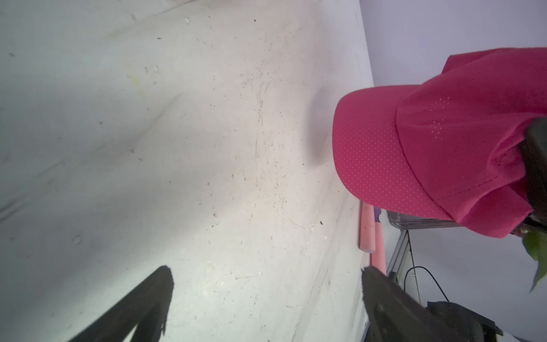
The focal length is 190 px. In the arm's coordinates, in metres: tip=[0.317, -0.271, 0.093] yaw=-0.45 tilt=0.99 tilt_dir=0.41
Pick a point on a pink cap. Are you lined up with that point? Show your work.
Pink cap: pixel (428, 158)
Spot straight below the gripper: (200, 255)
Offset right in the picture: about 0.152 m
Offset up in the picture: about 0.074 m
Picture right, in the arm's axes = (cos(yaw), sin(yaw)) = (cos(-0.45), sin(-0.45)) = (0.900, -0.435)
Picture up, in the arm's axes = (-sin(yaw), cos(yaw)) = (0.435, 0.900)
Move = offset right * picture right + offset up * picture up = 0.152 * (0.900, -0.435) + 0.074 * (0.435, 0.900) = (0.169, 0.000) m
Target = tip + move = (0.317, -0.271) + (0.169, 0.000) = (0.486, -0.271) m
Length of the move = sqrt(0.169^2 + 0.000^2) = 0.169 m
Lined up (within 0.02 m)? 0.169 >= 0.02, so no
